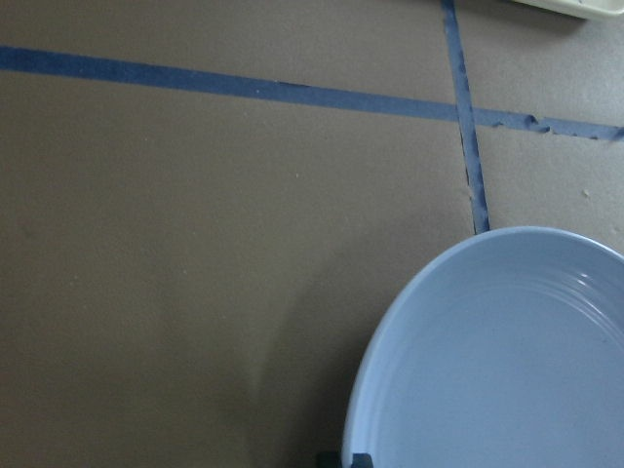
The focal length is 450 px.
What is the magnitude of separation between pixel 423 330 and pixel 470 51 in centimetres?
16.5

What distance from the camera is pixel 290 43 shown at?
22.0cm

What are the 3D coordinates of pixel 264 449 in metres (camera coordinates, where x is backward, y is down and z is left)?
(-0.180, 0.085, 0.019)

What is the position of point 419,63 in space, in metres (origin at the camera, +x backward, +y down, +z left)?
(-0.244, -0.093, -0.058)

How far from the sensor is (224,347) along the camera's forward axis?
18.2cm

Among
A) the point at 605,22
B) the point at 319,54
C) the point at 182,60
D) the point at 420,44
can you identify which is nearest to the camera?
the point at 182,60

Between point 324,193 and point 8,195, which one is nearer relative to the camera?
point 8,195

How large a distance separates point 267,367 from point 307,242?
0.055 m

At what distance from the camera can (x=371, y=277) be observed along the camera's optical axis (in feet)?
0.692

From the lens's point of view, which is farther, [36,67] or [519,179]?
[519,179]

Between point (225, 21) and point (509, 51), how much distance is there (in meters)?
0.169

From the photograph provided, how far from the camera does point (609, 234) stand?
0.877 ft

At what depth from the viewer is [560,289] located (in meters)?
0.229

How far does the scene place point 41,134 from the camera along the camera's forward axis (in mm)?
176

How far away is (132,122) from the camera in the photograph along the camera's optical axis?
18.8 centimetres

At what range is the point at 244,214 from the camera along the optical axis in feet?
0.635

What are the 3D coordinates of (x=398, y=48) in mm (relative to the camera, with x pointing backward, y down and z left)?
(-241, -100, -45)

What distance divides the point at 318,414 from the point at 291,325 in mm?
39

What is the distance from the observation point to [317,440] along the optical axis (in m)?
0.189

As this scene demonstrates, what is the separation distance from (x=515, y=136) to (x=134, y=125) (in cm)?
20.0

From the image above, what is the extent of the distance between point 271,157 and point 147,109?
0.182 feet

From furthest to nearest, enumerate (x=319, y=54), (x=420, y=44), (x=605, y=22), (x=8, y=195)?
(x=605, y=22), (x=420, y=44), (x=319, y=54), (x=8, y=195)

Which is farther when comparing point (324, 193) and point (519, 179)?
point (519, 179)
